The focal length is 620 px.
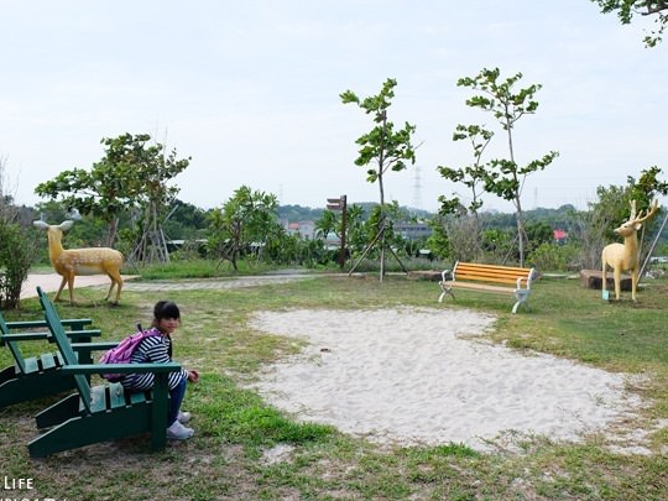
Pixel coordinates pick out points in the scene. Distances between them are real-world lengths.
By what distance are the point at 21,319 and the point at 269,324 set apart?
10.2 ft

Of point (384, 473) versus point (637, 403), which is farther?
point (637, 403)

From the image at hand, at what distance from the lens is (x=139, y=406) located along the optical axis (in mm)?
3739

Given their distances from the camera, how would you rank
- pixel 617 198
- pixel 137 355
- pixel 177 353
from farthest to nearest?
1. pixel 617 198
2. pixel 177 353
3. pixel 137 355

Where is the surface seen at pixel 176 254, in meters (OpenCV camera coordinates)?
(-4.44, 0.10, 17.72)

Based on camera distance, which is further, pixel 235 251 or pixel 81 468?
pixel 235 251

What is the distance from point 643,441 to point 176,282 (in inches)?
432

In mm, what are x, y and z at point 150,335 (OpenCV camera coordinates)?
(-1149, 534, 3951)

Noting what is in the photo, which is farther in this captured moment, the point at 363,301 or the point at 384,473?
the point at 363,301

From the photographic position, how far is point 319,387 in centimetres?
530

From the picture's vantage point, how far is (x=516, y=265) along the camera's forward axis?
52.2 feet

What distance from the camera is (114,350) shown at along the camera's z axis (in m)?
4.07

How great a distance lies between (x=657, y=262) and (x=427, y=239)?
6324 millimetres

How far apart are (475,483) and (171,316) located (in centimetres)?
207

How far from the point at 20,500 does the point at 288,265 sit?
14309 mm

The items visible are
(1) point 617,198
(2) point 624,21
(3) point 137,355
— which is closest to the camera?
(3) point 137,355

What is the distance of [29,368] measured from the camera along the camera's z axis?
4526 millimetres

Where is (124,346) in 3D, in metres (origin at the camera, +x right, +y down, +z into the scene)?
(-1.33, 0.61, 4.01)

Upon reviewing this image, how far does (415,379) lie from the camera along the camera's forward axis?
5600mm

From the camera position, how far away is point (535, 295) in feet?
38.1

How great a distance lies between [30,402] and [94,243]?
14762 millimetres

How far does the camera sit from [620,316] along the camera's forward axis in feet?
29.9

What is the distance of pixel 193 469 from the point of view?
140 inches
